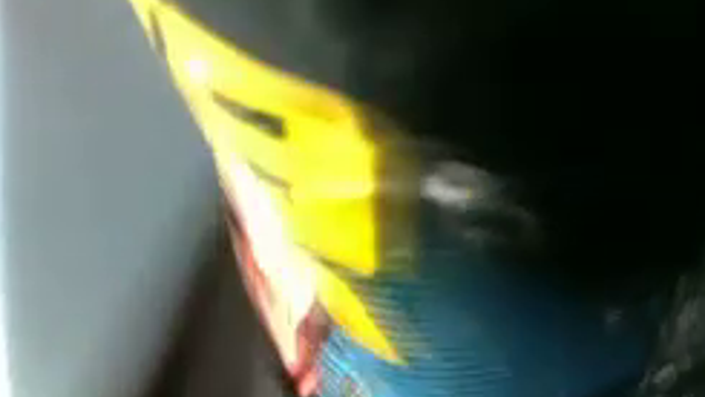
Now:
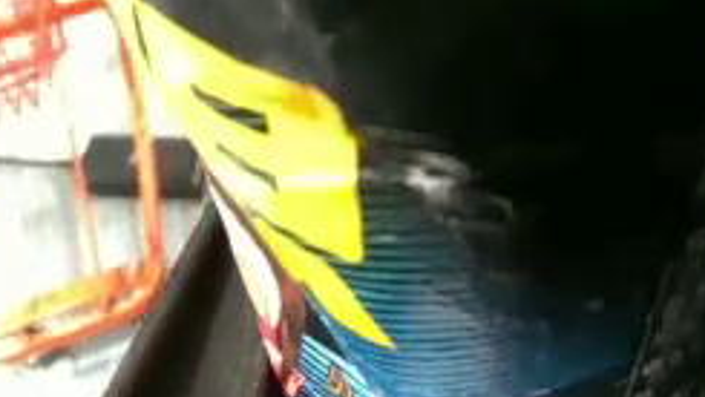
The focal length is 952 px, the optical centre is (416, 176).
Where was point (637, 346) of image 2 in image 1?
on the gripper
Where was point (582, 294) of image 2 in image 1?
on the gripper
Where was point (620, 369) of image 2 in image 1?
on the gripper
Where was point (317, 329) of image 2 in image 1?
on the gripper
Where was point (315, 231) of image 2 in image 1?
on the gripper
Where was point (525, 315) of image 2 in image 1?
on the gripper
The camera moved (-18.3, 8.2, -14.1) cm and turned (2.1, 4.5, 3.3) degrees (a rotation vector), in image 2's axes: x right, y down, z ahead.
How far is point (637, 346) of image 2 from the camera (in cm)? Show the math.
In image 1: it moves with the camera, so can't triangulate
Estimated depth ≈ 7.2 cm
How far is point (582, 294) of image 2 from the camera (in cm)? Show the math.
In image 1: it moves with the camera, so can't triangulate
Estimated depth ≈ 6.5 cm
